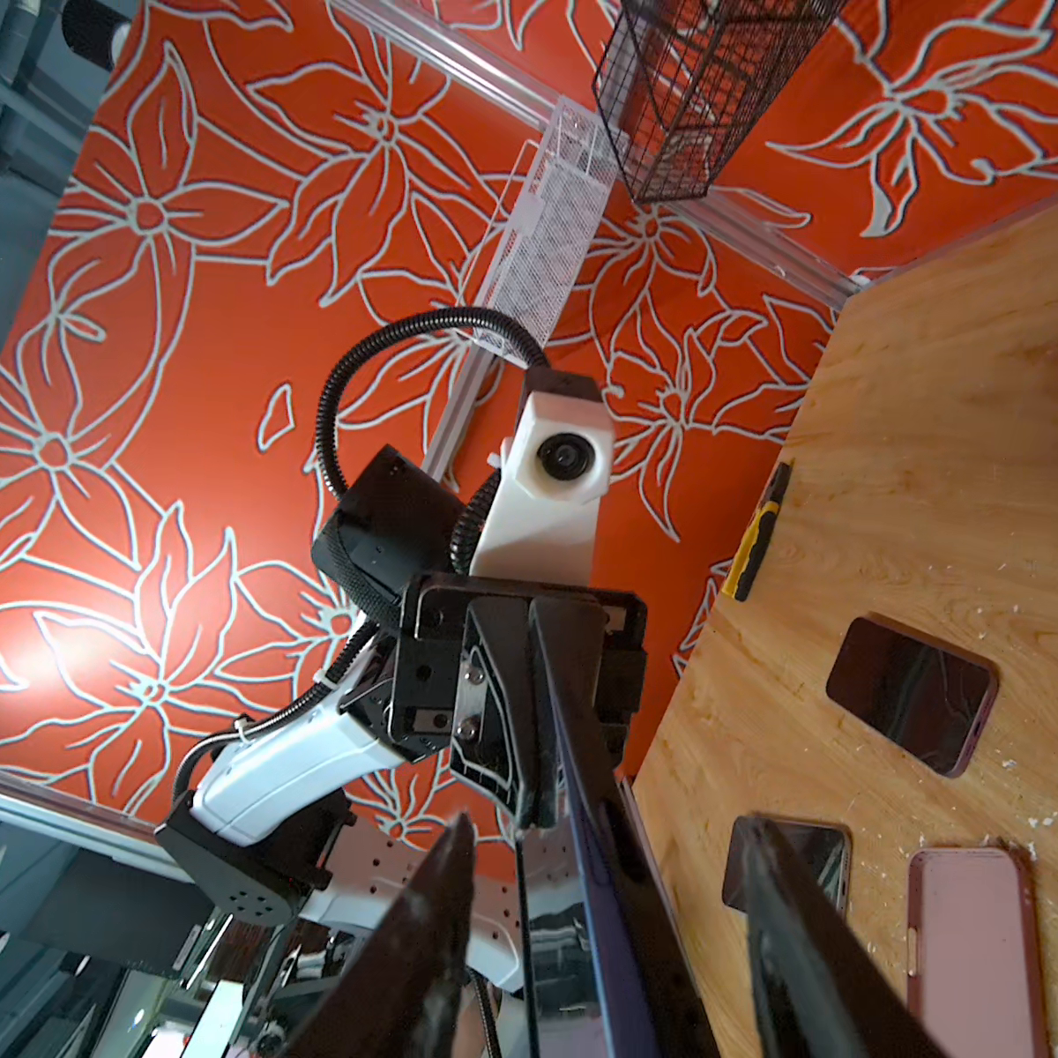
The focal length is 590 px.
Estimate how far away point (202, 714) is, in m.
0.778
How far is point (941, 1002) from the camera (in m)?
0.324
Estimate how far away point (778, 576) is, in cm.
69.2
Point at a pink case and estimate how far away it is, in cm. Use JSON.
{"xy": [977, 1001], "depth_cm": 30.7}
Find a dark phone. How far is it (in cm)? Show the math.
Pixel: (901, 681)
Opposite edges: (891, 739), (929, 642)
Span in pixels = √((929 - 891)² + (739 - 642)²) = 104 px
Physical span ≈ 7.1 cm
Depth = focal length · physical span / span in pixels = 590 · 7.1 / 104 = 40.3 cm
